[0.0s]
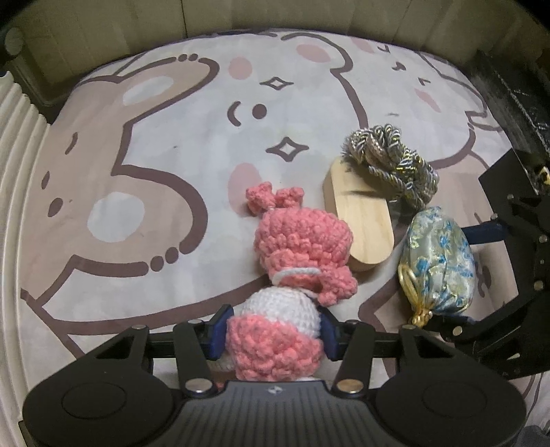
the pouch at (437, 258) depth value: 15.5 centimeters
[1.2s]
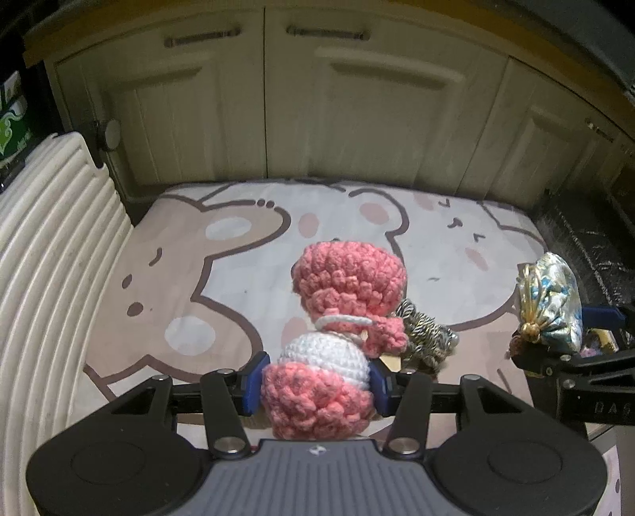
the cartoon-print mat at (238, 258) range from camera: 37.2 centimeters
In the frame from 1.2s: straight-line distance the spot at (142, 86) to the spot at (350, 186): 37.7 centimeters
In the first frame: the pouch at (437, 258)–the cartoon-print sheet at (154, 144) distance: 25.9 centimeters
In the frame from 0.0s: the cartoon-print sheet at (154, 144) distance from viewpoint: 21.2 centimeters
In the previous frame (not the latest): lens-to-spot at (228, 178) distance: 20.5 centimeters
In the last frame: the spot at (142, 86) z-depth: 30.4 centimeters
